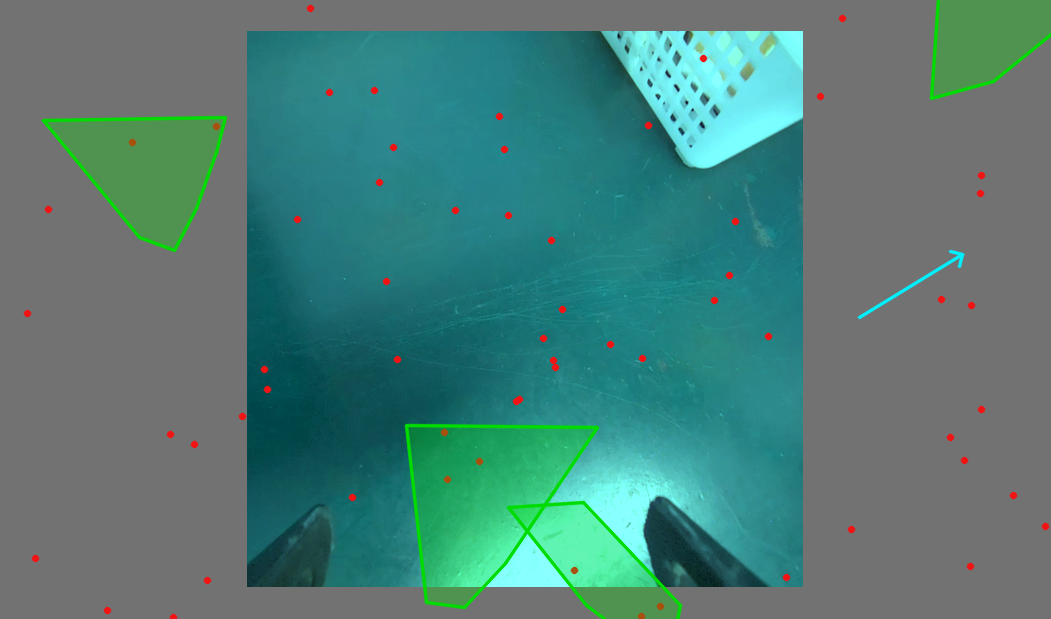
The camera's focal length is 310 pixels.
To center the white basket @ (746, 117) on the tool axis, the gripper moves 6.0 inches right and 4.3 inches up.
